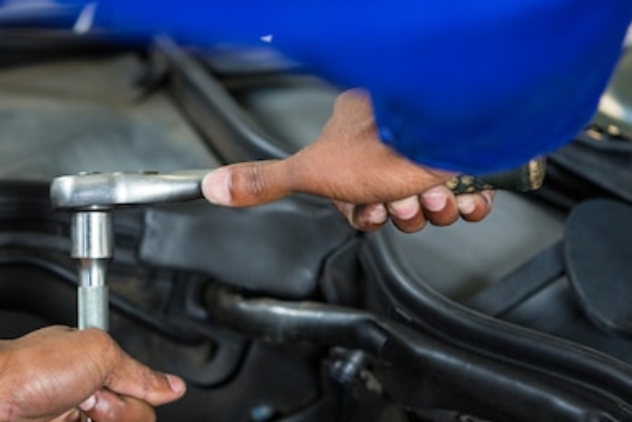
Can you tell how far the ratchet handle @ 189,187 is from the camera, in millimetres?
1068 mm.
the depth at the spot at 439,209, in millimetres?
1034 mm.
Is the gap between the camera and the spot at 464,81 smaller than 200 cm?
Yes.
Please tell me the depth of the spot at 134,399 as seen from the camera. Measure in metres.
1.138 m.
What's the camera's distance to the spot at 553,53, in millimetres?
792 mm.
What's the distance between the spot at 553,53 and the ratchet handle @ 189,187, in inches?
12.2 in.
